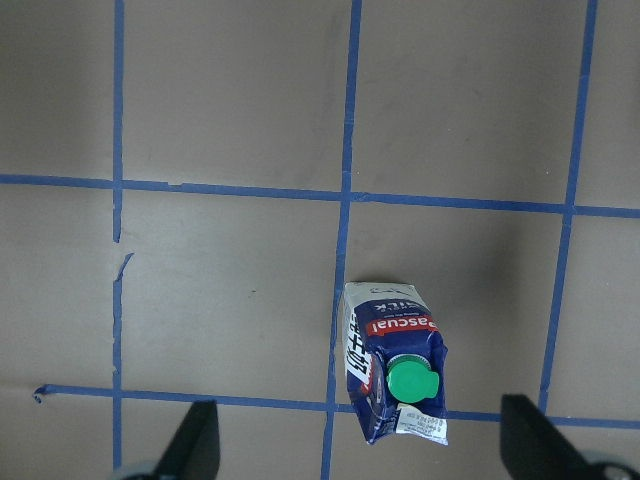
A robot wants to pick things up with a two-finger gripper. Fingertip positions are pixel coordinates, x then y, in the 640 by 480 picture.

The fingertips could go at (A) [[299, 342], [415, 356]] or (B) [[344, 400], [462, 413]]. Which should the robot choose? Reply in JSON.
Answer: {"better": "B", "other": "finger_hits_object"}

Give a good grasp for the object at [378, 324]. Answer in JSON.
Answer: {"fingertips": [[343, 413], [458, 378]]}

